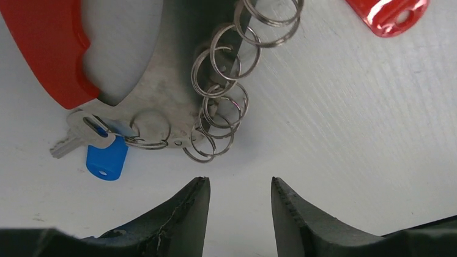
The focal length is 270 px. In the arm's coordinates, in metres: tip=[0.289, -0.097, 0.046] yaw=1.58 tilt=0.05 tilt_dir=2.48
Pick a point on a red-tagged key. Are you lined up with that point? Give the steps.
Red-tagged key: at (388, 15)
Going straight down, the gripper lands at: (238, 148)
Gap right in the picture ~ 0.060 m
Gap up in the picture ~ 0.081 m
Picture right, in the arm's axes = (cos(yaw), sin(yaw)) = (cos(1.58), sin(1.58)) = (-0.009, 1.000)
Picture up, in the arm's axes = (-sin(yaw), cos(yaw)) = (-1.000, -0.009)
Move = gap right * picture right + gap up * picture up = 0.060 * (-0.009, 1.000) + 0.081 * (-1.000, -0.009) = (-0.082, 0.059) m
Goal = tip + move = (0.289, -0.097) + (-0.082, 0.059) = (0.207, -0.038) m
Distance to move = sqrt((-0.082)**2 + 0.059**2) = 0.101 m
Lined up (within 0.02 m)? 0.101 >= 0.02, so no
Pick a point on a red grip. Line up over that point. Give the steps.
Red grip: at (43, 21)
Going straight down, the gripper lands at: (238, 148)
Gap right in the picture ~ -0.074 m
Gap up in the picture ~ 0.082 m
Picture right, in the arm's axes = (cos(yaw), sin(yaw)) = (cos(1.58), sin(1.58)) = (-0.009, 1.000)
Picture up, in the arm's axes = (-sin(yaw), cos(yaw)) = (-1.000, -0.009)
Move = gap right * picture right + gap up * picture up = -0.074 * (-0.009, 1.000) + 0.082 * (-1.000, -0.009) = (-0.081, -0.075) m
Goal = tip + move = (0.289, -0.097) + (-0.081, -0.075) = (0.208, -0.172) m
Distance to move = sqrt((-0.081)**2 + (-0.075)**2) = 0.110 m
Lined up before moving (within 0.02 m)? 0.110 >= 0.02, so no
